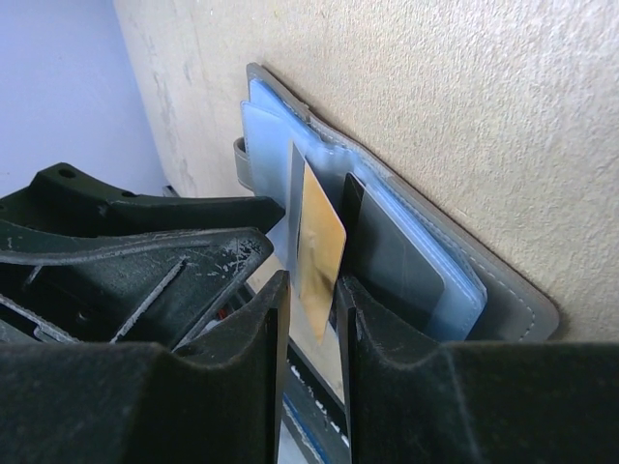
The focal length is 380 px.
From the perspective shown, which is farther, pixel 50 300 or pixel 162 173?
pixel 162 173

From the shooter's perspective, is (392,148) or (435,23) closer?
(435,23)

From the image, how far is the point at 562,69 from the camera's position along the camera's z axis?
0.067 metres

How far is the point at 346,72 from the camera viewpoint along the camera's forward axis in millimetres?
121

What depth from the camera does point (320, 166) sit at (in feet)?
0.438

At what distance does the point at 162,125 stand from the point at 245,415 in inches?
19.39

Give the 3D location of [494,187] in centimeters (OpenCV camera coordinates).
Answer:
(4.1, -1.2, 8.8)

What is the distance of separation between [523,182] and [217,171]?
10.57 inches

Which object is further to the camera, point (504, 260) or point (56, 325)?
point (56, 325)

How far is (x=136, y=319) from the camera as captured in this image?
0.155 metres

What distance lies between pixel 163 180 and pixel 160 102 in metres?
0.235

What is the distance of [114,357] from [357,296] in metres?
0.084

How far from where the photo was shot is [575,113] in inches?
2.66

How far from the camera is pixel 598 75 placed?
63 mm

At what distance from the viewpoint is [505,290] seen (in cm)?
9.1

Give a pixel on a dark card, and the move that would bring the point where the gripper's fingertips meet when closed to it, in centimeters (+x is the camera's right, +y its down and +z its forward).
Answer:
(387, 261), offset (2.5, -0.8, -2.4)

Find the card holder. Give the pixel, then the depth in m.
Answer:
(503, 300), 0.092 m

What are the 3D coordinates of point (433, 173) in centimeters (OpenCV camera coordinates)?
(3.2, -1.7, 10.3)

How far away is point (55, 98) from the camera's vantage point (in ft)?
1.787
